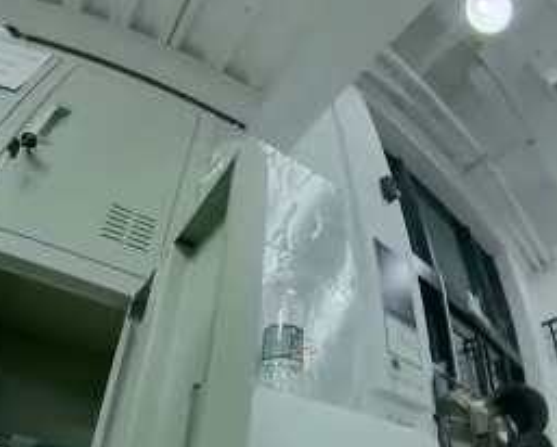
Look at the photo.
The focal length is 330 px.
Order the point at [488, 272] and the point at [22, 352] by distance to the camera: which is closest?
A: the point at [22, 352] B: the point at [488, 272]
A
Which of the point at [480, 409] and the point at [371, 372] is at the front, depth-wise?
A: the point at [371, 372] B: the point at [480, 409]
A
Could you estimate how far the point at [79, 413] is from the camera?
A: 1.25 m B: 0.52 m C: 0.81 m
B
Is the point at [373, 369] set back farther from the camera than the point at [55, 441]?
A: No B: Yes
B
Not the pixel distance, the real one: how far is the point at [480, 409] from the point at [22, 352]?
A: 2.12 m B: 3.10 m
A
